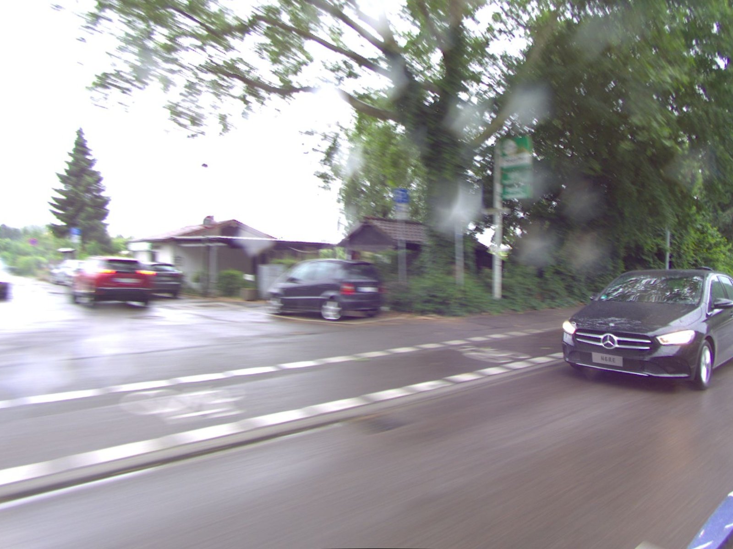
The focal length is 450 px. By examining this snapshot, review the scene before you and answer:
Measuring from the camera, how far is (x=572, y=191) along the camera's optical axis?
17.7 meters

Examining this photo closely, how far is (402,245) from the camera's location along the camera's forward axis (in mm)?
16355

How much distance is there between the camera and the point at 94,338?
7516mm

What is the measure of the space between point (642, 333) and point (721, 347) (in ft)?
4.17

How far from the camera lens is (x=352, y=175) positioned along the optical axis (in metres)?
30.6

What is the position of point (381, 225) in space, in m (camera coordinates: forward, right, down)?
(16.56, 0.55, -1.71)

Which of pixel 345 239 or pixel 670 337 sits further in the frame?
pixel 345 239

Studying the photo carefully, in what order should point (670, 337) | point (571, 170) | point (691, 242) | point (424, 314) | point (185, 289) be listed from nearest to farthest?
point (670, 337), point (424, 314), point (571, 170), point (185, 289), point (691, 242)

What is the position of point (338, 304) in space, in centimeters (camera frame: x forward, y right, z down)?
(1161, -70, 73)

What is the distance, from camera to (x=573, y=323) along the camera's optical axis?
6.69 metres

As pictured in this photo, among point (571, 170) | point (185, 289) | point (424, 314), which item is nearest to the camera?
point (424, 314)

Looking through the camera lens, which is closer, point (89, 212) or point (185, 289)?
point (185, 289)

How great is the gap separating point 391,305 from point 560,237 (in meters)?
7.61

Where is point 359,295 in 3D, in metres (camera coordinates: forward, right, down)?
(11.68, -0.16, 0.53)

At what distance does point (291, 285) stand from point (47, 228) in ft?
89.0

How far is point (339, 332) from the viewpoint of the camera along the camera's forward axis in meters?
8.70

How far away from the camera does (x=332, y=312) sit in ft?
38.5

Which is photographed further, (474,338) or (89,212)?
(89,212)

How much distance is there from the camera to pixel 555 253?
16.4 metres

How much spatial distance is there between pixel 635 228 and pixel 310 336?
19.2 meters

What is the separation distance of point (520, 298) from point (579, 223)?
5387mm

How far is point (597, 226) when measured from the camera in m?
17.4

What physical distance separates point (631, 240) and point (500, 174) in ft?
40.0
